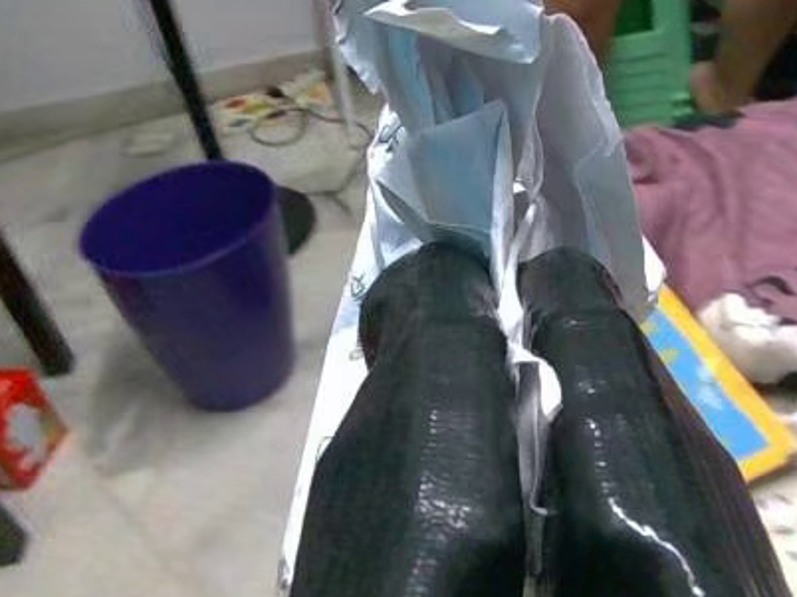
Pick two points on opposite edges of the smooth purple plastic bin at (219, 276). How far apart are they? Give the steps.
True size: about 21.8 cm
Edge pixels: (138, 330), (283, 234)
Apparent size = sqrt((283 - 138)^2 + (330 - 234)^2) = 174 px
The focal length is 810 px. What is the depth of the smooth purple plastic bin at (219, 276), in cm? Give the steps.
Depth = focal length * true size / apparent size = 810 * 21.8 / 174 = 101.5 cm
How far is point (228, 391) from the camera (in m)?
1.11
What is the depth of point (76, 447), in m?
1.12
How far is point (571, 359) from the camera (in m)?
0.07
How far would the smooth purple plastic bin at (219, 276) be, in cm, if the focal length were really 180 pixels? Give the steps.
Depth = focal length * true size / apparent size = 180 * 21.8 / 174 = 22.6 cm
